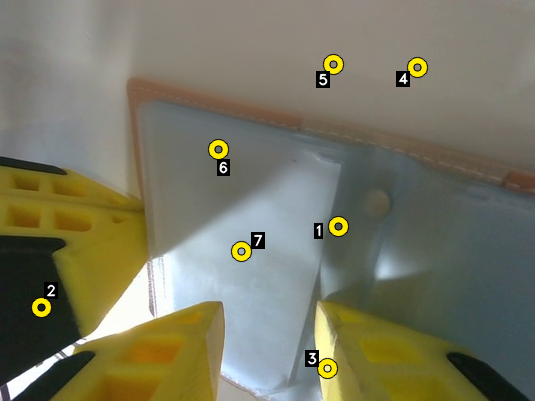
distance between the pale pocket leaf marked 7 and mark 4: 67 mm
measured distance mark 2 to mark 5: 98 mm
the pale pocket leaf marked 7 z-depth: 101 mm
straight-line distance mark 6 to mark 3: 63 mm
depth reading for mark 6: 92 mm
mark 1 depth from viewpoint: 83 mm
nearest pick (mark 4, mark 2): Mark 4
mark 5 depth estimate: 72 mm
